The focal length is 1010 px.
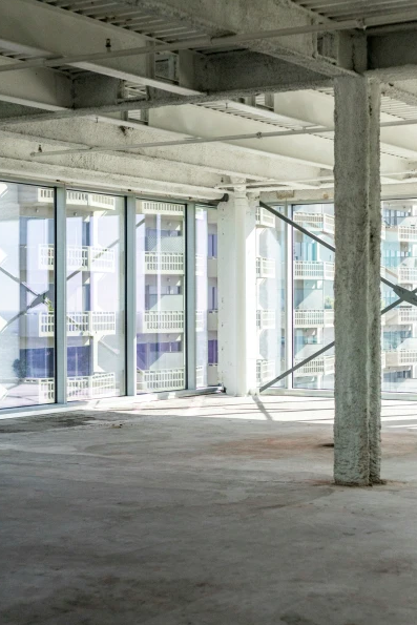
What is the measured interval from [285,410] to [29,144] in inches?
311

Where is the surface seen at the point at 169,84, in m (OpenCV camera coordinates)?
(-0.50, -2.93, 13.07)

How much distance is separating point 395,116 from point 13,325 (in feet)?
29.2

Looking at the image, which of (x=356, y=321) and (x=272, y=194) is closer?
(x=356, y=321)

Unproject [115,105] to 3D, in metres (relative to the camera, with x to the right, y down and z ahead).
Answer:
(-1.31, -2.89, 14.22)

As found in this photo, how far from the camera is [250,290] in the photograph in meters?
25.5

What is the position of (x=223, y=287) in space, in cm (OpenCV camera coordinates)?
(37, -64, 2569)

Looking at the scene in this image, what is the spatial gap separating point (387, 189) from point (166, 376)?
23.3 feet

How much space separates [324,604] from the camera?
7590 millimetres

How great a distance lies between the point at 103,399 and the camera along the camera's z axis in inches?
912

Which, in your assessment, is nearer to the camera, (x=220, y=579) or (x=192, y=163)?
(x=220, y=579)

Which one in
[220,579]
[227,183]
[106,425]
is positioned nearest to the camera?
[220,579]

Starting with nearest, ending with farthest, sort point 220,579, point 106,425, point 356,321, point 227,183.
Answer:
point 220,579
point 356,321
point 106,425
point 227,183

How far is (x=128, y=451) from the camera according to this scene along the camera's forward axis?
1599 centimetres

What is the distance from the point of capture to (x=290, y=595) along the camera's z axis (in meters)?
7.87

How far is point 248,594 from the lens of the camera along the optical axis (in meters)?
7.91

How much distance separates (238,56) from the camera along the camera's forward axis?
43.8ft

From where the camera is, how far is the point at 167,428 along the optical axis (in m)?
18.9

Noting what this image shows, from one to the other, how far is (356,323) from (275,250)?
14158mm

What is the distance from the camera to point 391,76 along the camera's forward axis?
41.0ft

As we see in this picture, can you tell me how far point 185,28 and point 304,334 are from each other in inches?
591

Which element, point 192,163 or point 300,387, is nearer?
point 192,163

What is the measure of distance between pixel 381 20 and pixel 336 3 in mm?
900
